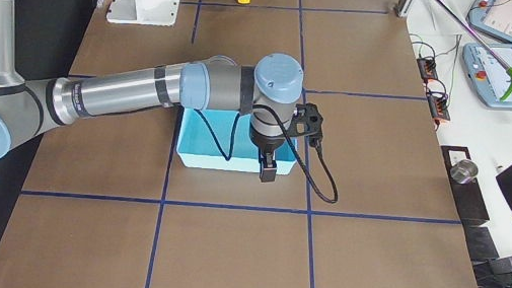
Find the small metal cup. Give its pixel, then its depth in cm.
(464, 170), 109.1 cm
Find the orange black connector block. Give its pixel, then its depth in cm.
(438, 102), 128.5 cm
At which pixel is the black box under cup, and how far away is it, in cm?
(469, 202), 106.2 cm
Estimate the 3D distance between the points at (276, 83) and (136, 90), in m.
0.294
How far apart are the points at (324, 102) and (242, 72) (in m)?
0.689
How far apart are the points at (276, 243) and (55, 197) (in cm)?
61.3
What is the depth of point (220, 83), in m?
0.581
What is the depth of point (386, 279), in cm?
91.3
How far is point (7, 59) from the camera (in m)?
0.601
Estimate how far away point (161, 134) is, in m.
1.145
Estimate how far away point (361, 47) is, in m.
1.354
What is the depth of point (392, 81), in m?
1.263
